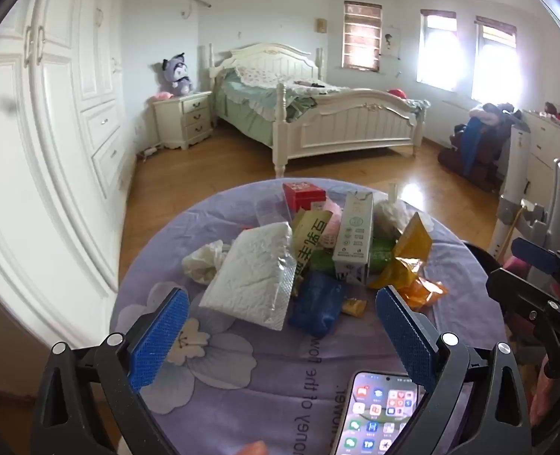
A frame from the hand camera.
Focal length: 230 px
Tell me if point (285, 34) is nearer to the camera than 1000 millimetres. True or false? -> false
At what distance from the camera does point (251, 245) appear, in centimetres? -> Somewhere near 24.6 centimetres.
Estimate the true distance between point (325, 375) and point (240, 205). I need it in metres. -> About 0.305 metres, straight-line.
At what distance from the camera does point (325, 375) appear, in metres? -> Somewhere near 0.194 metres.
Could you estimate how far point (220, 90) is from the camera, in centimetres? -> Looks like 261.7 centimetres.
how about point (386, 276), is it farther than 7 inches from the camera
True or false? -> true
